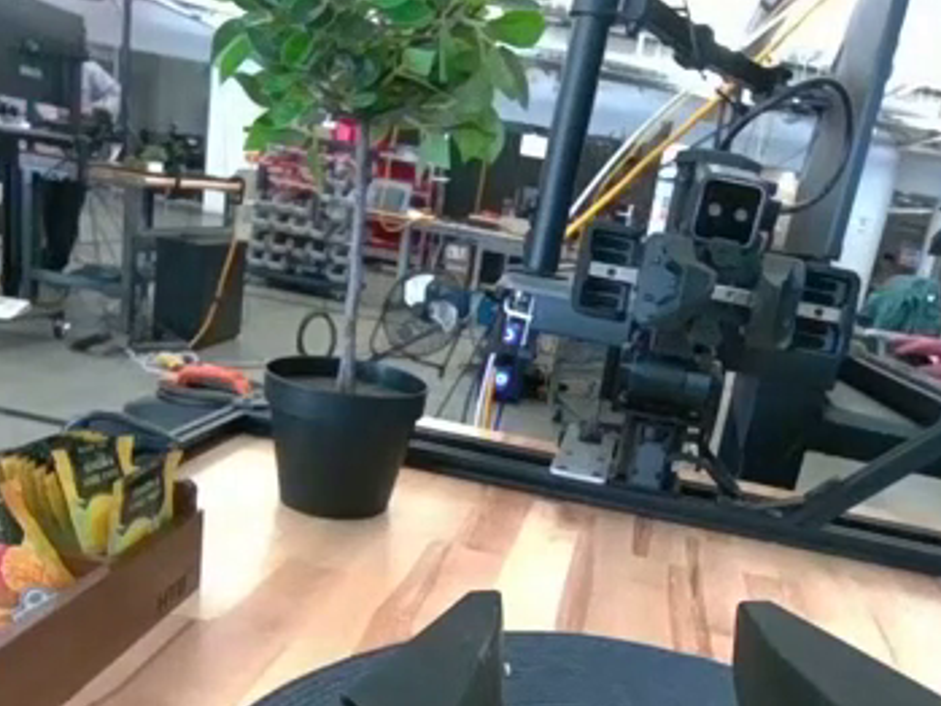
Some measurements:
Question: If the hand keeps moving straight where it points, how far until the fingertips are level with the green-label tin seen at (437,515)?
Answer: This photo doesn't show any green-label tin.

Question: Should the jaws be shifted right to match up with the packets seen at (20,521)?
Answer: no

